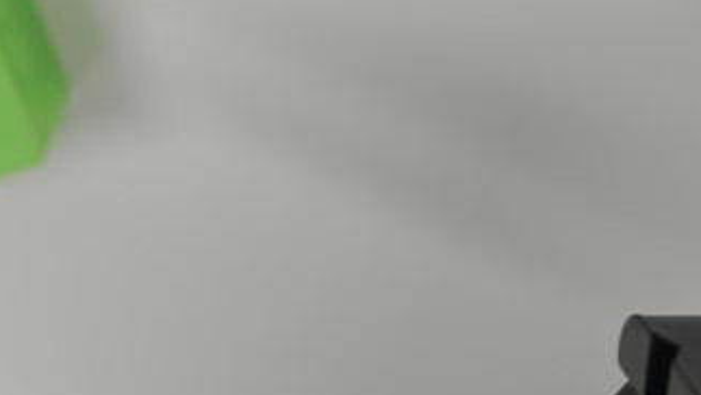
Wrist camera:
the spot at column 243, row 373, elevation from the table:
0mm
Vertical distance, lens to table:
292mm
